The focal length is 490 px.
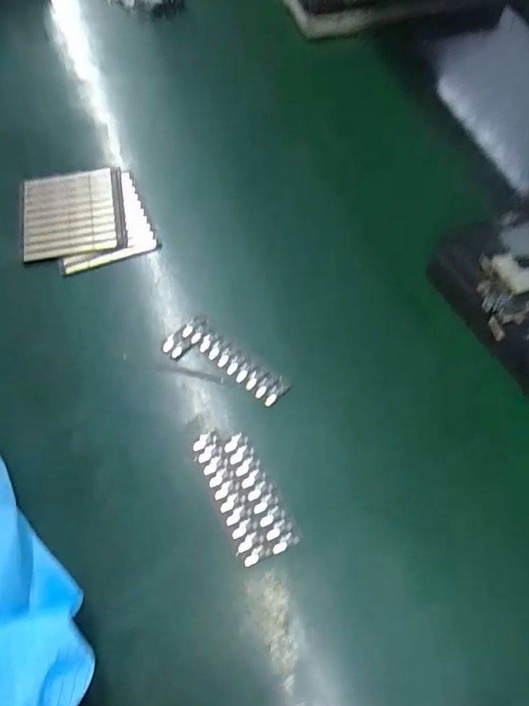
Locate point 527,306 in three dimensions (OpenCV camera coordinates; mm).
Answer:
(190, -14, 389)

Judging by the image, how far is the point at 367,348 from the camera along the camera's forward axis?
0.626 m

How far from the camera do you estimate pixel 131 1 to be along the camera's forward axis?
75.4cm

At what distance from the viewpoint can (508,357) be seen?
0.383m

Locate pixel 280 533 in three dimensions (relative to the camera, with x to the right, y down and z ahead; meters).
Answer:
(0.010, 0.126, 0.293)

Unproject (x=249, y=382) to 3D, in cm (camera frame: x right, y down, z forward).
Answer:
(-1.2, 3.7, 36.9)

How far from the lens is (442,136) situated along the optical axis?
90.8 cm

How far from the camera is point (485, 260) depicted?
42.3 cm

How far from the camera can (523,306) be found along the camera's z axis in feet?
1.279

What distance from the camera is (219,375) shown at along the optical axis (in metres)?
0.378

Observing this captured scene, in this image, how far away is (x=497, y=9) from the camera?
74.3cm

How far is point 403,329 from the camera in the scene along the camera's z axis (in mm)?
549
